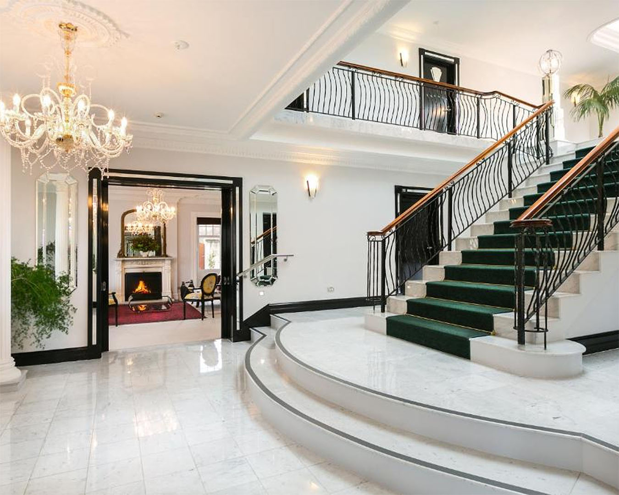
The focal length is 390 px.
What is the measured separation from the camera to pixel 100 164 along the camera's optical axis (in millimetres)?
5363

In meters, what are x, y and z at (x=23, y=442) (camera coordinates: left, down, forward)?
(2.22, 1.52, 3.04)

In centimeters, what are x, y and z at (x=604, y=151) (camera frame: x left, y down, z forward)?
(-287, -93, 381)

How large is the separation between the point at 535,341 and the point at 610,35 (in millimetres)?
9001

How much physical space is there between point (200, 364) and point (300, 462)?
8.72 feet

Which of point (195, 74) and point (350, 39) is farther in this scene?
point (195, 74)

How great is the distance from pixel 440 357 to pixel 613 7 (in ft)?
27.5

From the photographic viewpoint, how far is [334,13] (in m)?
2.86

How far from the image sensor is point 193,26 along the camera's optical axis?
3021 mm

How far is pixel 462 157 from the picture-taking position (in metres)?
7.73

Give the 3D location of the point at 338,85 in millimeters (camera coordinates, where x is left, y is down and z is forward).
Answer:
(-572, -3226, 7809)

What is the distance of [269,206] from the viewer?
638cm

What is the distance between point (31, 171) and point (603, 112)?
31.3 ft

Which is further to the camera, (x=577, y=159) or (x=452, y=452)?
(x=577, y=159)

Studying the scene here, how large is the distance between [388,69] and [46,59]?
6697mm

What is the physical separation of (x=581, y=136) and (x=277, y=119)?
9637 mm

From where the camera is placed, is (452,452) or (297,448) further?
(297,448)

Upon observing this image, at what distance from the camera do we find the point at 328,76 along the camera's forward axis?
285 inches

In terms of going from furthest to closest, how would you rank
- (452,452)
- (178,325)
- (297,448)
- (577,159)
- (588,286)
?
(178,325) > (577,159) > (588,286) > (297,448) > (452,452)

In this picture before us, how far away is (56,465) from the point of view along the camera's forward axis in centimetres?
272

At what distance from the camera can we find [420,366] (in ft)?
11.4

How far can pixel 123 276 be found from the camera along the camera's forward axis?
11.3m

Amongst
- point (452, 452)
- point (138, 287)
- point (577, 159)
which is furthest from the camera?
point (138, 287)
